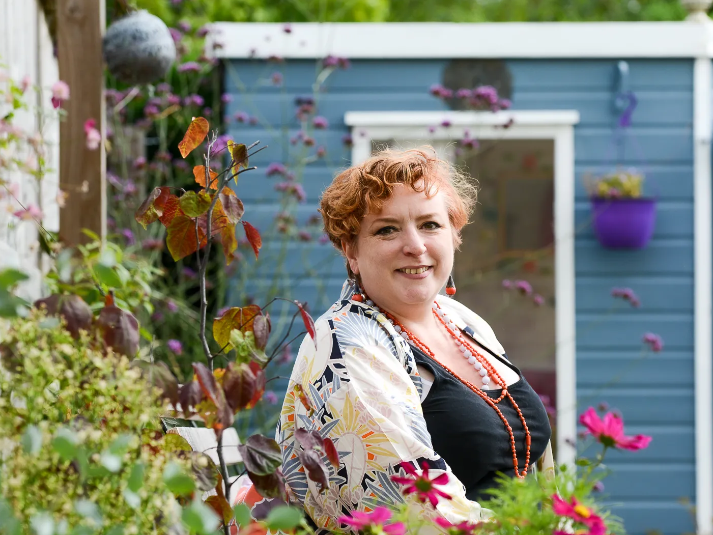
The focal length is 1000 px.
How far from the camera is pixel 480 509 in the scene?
1506 millimetres

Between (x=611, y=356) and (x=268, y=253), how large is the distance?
163 cm

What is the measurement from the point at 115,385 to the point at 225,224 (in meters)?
0.34

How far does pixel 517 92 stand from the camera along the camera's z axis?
14.8 ft

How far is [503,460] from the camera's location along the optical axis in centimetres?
179

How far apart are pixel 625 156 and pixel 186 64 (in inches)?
79.5

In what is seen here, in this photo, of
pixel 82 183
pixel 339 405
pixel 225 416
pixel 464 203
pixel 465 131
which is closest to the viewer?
pixel 225 416

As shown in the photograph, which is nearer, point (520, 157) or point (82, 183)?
point (82, 183)

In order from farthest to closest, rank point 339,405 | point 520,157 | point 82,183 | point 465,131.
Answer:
point 520,157
point 465,131
point 82,183
point 339,405

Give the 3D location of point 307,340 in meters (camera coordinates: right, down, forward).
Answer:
(-0.09, 0.13, 1.80)

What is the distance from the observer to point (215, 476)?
125 centimetres

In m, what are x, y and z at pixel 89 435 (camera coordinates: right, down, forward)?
(-0.27, 0.17, 1.03)

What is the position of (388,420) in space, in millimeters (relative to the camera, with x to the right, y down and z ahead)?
(51, 247, 1608)

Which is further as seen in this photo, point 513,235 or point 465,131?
point 513,235

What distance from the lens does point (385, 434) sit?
5.24ft

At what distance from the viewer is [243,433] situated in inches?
160

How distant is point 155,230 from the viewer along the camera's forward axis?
171 inches

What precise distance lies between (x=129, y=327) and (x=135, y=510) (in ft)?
0.87

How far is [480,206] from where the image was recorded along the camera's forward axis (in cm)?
630

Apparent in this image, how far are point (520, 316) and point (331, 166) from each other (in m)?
2.26

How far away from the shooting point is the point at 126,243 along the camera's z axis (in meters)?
4.33

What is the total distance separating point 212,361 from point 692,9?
3.87m

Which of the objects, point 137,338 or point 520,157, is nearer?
point 137,338
